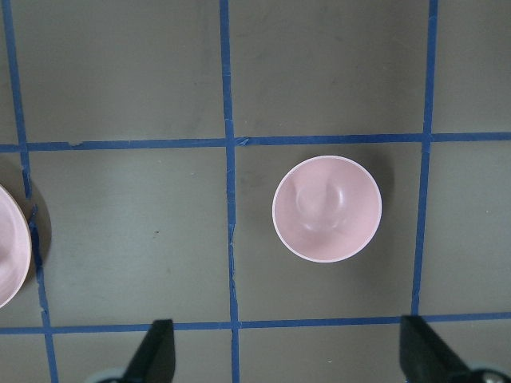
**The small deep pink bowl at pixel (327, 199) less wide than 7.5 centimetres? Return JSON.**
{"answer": false}

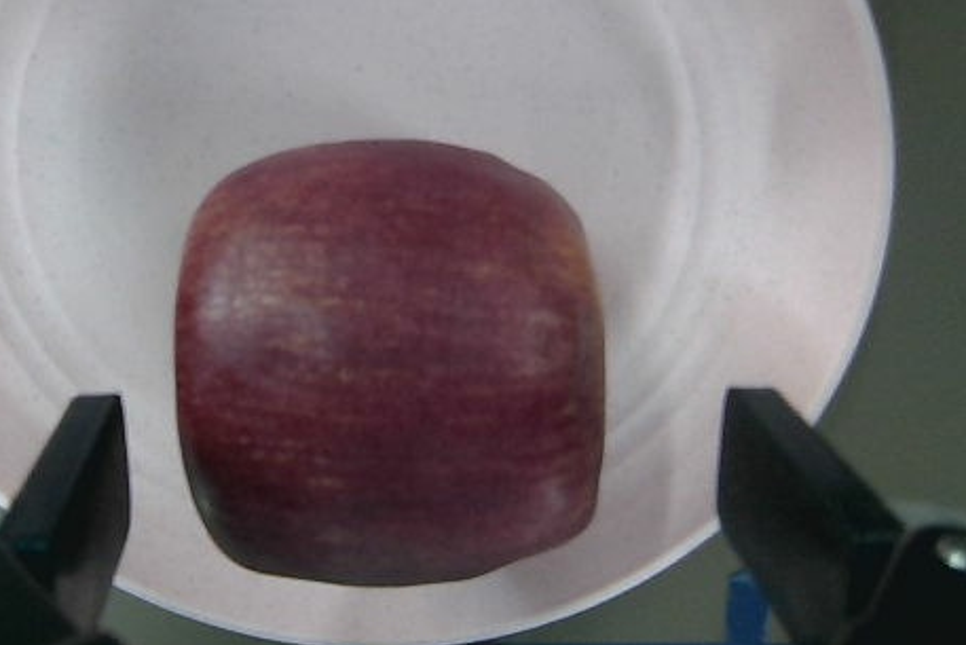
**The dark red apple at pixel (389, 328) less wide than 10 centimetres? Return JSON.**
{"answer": true}

